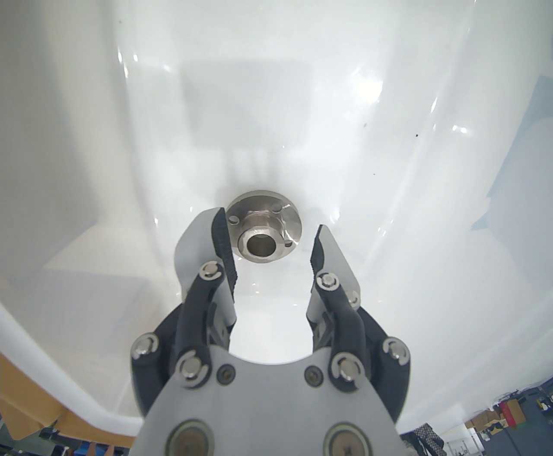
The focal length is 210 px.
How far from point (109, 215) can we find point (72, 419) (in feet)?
1.376

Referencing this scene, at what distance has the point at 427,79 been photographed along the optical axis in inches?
4.06

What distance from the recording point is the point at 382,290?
188 mm

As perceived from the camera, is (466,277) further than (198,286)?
Yes

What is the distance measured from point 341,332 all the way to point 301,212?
89 millimetres

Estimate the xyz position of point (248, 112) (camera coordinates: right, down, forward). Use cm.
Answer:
(-1.2, -6.5, 11.2)

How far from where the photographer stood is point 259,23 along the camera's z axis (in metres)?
0.091

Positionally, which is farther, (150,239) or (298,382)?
(150,239)

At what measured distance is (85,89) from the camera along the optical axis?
10.2cm

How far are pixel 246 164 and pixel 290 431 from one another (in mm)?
122

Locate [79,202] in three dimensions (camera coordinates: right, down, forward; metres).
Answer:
(-0.122, -0.018, 0.127)

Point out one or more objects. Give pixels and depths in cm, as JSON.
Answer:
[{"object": "bin floor", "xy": [302, 108], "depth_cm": 11.1}]

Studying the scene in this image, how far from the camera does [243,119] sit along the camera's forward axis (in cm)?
11.4

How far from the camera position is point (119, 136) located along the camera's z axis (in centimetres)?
11.6

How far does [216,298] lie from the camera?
8.3 centimetres

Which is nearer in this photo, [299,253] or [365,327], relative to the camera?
[365,327]

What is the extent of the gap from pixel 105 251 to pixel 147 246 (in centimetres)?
3.8

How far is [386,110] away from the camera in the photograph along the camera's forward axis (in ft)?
0.366
